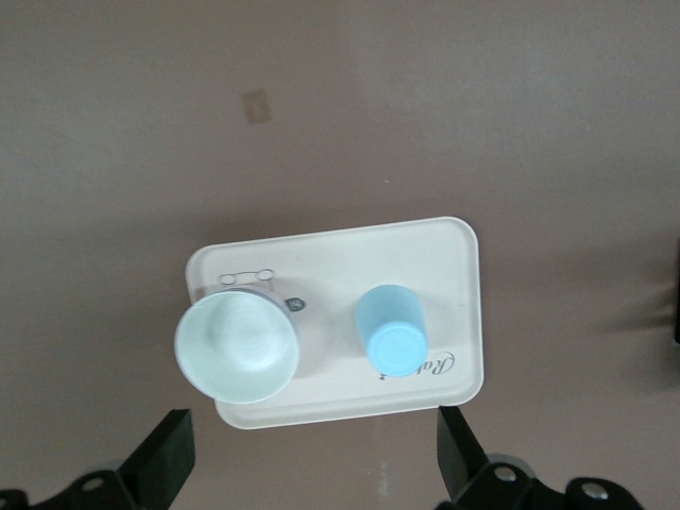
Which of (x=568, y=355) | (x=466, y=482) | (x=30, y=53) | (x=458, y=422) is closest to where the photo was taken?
(x=466, y=482)

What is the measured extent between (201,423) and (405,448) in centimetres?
24.6

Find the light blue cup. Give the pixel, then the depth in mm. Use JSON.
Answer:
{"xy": [391, 329], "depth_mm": 364}

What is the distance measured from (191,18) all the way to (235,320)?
294 mm

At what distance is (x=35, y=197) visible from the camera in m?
0.418

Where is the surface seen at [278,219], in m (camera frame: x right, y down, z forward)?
(-0.067, -0.042, 0.427)

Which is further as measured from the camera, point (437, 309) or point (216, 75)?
point (437, 309)

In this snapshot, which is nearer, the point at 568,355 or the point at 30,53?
the point at 30,53

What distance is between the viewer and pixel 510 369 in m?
0.473

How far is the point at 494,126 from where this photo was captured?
407 millimetres

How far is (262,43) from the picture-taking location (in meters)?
0.386

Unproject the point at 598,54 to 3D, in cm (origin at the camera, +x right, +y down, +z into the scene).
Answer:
(24.5, -19.7, 39.2)

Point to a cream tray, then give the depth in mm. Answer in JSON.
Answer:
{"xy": [319, 255], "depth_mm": 436}

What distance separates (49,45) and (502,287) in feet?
1.673

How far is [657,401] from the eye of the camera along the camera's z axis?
484 millimetres

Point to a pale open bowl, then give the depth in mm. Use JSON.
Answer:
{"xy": [236, 346], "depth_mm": 441}

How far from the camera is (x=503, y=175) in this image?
41.9cm

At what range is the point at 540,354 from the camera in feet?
1.537

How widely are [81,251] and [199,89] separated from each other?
0.693ft

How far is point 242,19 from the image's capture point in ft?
1.250
